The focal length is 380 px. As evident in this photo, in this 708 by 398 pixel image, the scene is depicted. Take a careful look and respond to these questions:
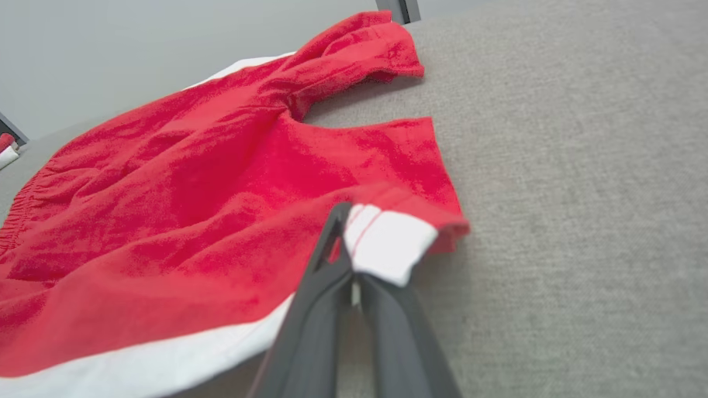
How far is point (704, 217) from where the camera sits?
0.409ft

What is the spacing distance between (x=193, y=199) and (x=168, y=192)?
0.040ft

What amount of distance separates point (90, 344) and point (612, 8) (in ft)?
1.113

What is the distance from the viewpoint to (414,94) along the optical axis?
9.23 inches

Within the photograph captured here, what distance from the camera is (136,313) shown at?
5.59 inches

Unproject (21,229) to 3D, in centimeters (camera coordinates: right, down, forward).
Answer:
(-22.4, 2.1, 25.1)

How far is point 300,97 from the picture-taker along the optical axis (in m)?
0.235

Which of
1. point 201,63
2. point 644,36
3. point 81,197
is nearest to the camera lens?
point 644,36

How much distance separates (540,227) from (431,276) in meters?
0.045

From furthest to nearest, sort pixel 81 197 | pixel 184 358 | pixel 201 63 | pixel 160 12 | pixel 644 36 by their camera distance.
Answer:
pixel 201 63 > pixel 160 12 > pixel 81 197 > pixel 644 36 > pixel 184 358

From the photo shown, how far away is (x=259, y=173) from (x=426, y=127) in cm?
9.4

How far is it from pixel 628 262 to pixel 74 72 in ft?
3.321

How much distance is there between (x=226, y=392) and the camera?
0.143 m

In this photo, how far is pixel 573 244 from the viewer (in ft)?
0.440

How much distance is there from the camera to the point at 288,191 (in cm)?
19.3

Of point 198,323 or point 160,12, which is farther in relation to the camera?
point 160,12

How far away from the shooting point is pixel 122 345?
0.139 metres

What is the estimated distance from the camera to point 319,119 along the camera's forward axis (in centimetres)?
24.7

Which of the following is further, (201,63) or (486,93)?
(201,63)

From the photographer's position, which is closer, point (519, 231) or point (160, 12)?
point (519, 231)

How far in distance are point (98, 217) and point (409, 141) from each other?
0.159m

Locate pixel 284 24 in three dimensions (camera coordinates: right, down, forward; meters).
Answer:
(-0.121, -0.307, 0.658)

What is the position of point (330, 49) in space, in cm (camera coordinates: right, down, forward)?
(-1.7, -10.8, 27.1)
